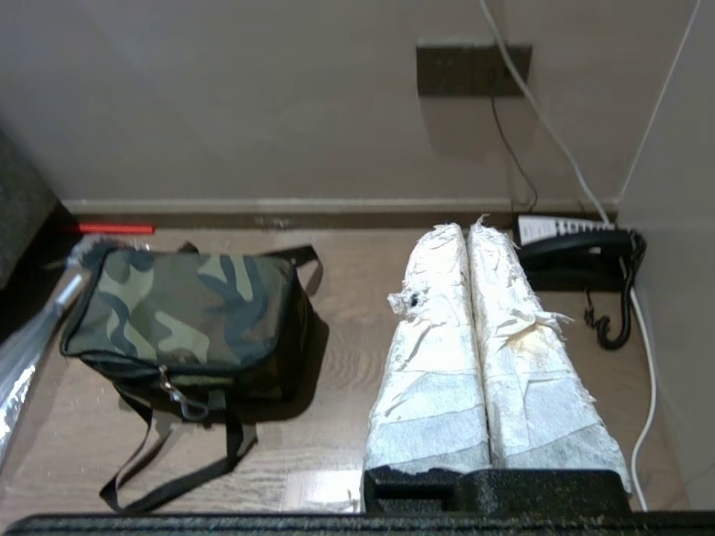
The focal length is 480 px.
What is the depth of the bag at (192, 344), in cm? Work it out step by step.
Real size: about 37.6 cm
Opposite edges: (191, 489), (193, 248)
Apparent size = sqrt((193 - 191)^2 + (489 - 248)^2) = 241 px
Depth = focal length * real size / apparent size = 480 * 37.6 / 241 = 74.9 cm
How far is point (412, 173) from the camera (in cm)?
91.9
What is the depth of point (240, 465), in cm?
74.6
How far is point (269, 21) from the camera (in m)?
0.694
